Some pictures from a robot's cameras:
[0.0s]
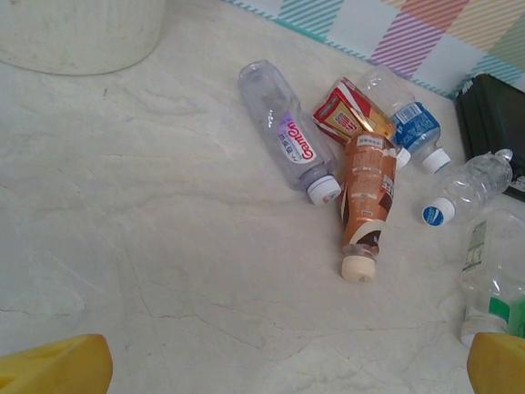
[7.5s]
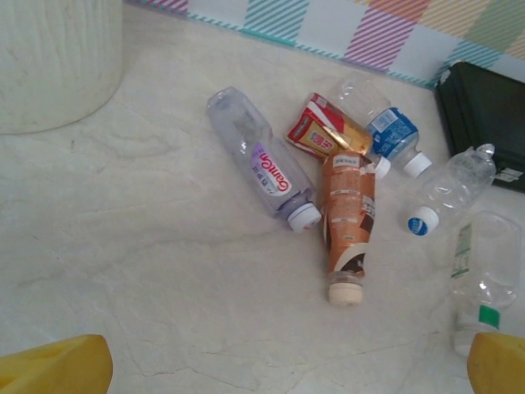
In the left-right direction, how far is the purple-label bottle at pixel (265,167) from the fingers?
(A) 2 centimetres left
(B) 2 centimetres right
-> A
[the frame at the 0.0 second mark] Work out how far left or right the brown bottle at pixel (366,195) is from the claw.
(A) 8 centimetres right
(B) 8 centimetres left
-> A
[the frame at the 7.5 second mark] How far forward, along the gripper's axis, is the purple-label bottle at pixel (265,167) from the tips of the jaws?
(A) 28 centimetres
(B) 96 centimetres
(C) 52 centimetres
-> A
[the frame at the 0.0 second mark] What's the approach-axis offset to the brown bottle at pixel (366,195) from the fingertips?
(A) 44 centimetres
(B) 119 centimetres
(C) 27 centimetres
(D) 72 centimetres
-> C
